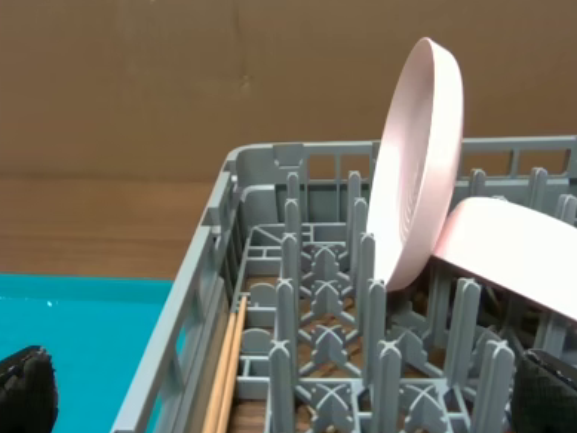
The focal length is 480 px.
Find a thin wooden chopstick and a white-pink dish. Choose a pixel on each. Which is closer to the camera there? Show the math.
Thin wooden chopstick: pixel (242, 310), depth ≈ 36.7 cm
White-pink dish: pixel (410, 232), depth ≈ 28.3 cm
Comparison: 28.3 < 36.7
Closer: white-pink dish
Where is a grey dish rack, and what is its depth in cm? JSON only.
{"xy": [377, 371], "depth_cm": 23.2}
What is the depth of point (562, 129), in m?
0.577
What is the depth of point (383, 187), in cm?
41.7
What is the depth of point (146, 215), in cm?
57.0
